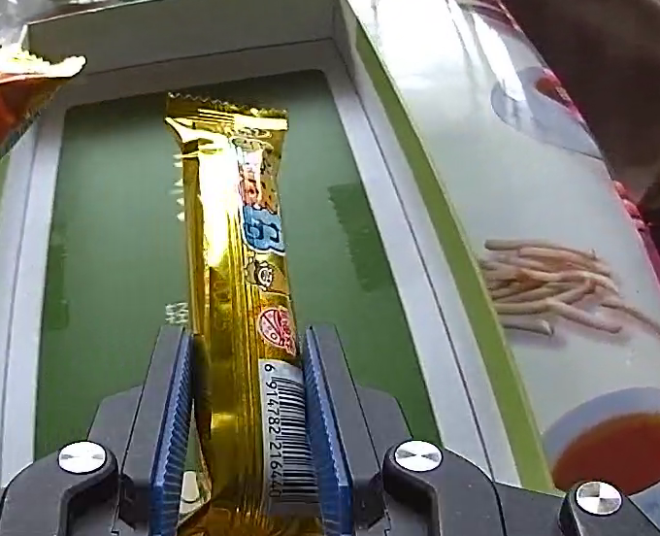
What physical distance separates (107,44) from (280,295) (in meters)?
0.185

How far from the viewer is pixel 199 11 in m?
0.247

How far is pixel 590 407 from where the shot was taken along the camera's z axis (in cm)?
17.1

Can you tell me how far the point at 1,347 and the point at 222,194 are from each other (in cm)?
10.3

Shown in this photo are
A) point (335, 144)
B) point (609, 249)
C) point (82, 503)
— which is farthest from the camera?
point (335, 144)

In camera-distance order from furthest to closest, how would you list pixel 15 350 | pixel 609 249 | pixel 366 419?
pixel 609 249
pixel 15 350
pixel 366 419

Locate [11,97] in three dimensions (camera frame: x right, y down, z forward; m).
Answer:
(-0.080, -0.042, 0.130)

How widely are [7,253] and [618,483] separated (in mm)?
218

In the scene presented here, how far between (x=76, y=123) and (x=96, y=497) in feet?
0.674

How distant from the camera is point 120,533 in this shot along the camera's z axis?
71 millimetres

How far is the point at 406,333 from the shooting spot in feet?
0.613

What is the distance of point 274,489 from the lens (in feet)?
0.334

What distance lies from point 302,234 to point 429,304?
0.167 ft

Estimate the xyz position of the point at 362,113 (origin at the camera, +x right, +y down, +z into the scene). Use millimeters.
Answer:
(14, -64, 243)

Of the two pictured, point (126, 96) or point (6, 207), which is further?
point (126, 96)

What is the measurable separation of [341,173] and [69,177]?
109 millimetres

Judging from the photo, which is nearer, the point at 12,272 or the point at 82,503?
the point at 82,503

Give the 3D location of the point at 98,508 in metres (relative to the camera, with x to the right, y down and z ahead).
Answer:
(-0.031, 0.035, 0.074)

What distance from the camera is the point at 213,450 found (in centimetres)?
10.4

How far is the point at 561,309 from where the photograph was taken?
190mm

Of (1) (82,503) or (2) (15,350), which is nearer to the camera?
(1) (82,503)

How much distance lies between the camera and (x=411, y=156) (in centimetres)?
19.5

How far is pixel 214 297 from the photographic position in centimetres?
12.2
